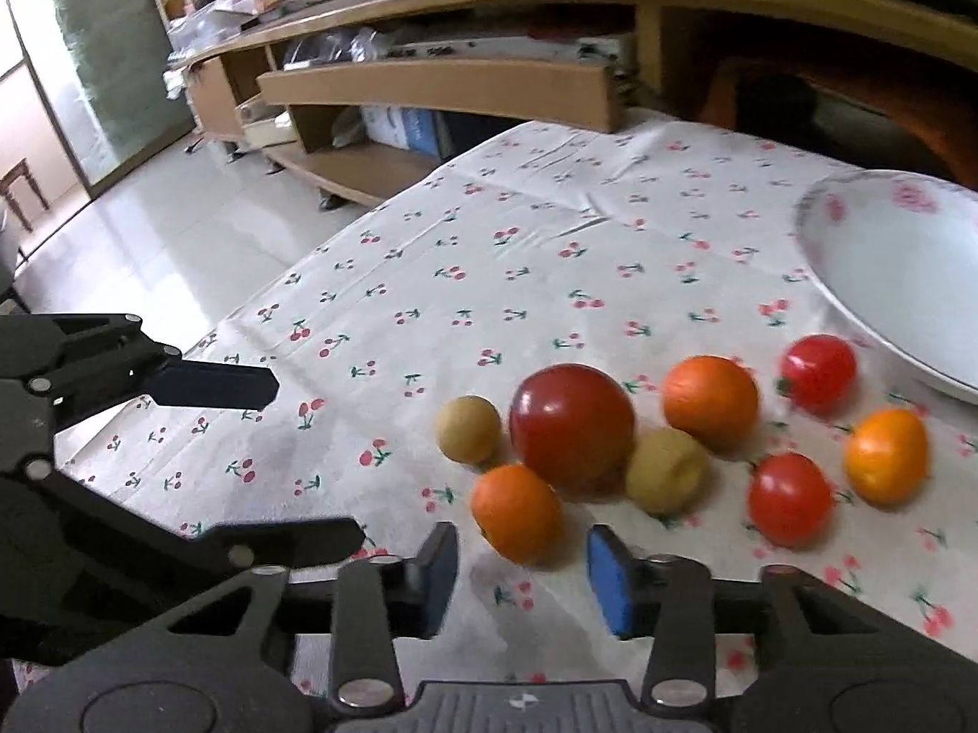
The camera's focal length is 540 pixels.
Would moving the gripper rightward in the image take it from the yellow-orange fruit at <887, 455> toward the small tan fruit at <667, 471>?
No.
Suppose a robot must pull the small tan fruit at <667, 471>, not push it, so it lines up with the image centre. Which side of the small tan fruit at <667, 471> should the gripper hold, right or left?
Left.
To slide the yellow-orange fruit at <887, 455> to the nearest side edge of the photo, which way should it move, right or left?
Right.
